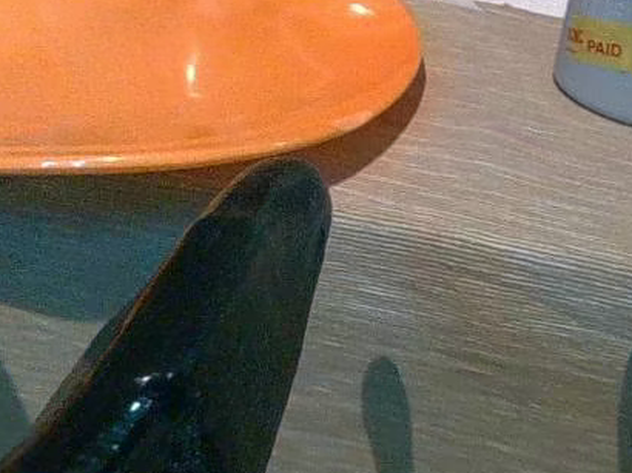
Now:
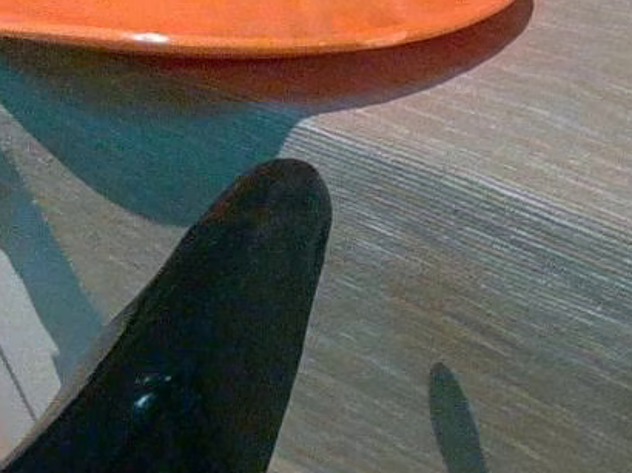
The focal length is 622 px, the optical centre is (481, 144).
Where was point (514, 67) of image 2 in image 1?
[441, 120]
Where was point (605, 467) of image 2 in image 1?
[573, 442]
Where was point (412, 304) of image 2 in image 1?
[402, 348]
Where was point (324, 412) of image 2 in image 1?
[291, 462]
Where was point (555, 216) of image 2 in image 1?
[537, 258]
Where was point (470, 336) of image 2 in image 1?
[459, 365]
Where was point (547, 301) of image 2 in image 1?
[532, 324]
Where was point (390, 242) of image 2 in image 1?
[384, 300]
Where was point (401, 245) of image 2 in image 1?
[396, 301]
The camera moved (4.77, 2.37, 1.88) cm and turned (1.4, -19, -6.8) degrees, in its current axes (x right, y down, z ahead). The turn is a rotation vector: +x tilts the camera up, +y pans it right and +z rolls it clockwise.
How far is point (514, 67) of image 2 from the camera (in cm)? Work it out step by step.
Same point in image 1: (441, 120)
Lens distortion: small
Corrected for the turn = (441, 120) rotated by (-1.4, 19, 6.8) degrees = (653, 143)
Shift in x = 653 − 514 = 139 px
Pixels from centre = 653 − 481 = 172 px
Depth = (focal length × move right − pixels from centre × move ahead) / shift = (622 × 4.77 − 172 × 1.88) / 139 = (2966.94 − 323.36) / 139 = 2643.58 / 139 = 19.0 cm
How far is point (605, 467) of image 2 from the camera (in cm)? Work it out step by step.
Same point in image 1: (573, 442)
Lens distortion: small
Corrected for the turn = (573, 442) rotated by (-1.4, 19, 6.8) degrees = (762, 516)
Shift in x = 762 − 605 = 157 px
Pixels from centre = 762 − 481 = 281 px
Depth = (focal length × move right − pixels from centre × move ahead) / shift = (622 × 4.77 − 281 × 1.88) / 157 = (2966.94 − 528.28) / 157 = 2438.66 / 157 = 15.5 cm
